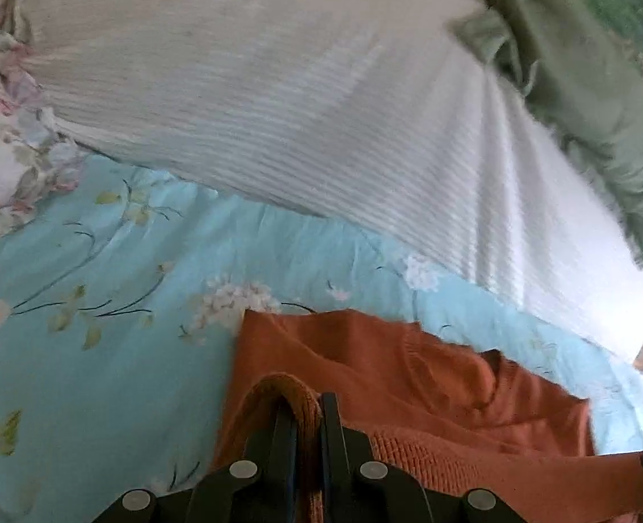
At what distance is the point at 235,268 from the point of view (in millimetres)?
313

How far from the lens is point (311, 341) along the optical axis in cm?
27.9

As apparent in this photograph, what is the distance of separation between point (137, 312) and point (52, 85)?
0.337 m

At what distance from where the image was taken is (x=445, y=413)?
289 mm

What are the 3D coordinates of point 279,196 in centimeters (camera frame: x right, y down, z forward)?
(-4.9, -7.7, 40.7)

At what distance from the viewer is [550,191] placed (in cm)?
42.6

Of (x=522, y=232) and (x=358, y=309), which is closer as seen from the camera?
(x=358, y=309)

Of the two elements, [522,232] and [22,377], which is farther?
[522,232]

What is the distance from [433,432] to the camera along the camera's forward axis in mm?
263

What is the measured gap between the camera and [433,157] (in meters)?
0.388

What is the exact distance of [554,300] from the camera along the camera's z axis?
516 mm

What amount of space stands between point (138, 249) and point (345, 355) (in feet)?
0.661

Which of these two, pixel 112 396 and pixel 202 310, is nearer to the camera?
pixel 112 396

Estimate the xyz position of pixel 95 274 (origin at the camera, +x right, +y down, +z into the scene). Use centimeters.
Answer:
(-18.4, 0.5, 24.4)

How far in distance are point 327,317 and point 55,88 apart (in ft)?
1.414

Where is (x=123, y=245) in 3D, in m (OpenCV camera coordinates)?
(-0.176, -0.020, 0.278)

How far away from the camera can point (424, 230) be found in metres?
0.441

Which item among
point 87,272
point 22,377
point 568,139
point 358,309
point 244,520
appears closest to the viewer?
point 244,520

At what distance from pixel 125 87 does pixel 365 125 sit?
275mm

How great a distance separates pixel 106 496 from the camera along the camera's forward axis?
13.6 centimetres

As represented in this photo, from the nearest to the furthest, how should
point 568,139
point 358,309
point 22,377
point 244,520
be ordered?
1. point 244,520
2. point 22,377
3. point 358,309
4. point 568,139

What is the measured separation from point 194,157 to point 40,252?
0.201 m

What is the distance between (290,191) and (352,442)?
34.4 centimetres
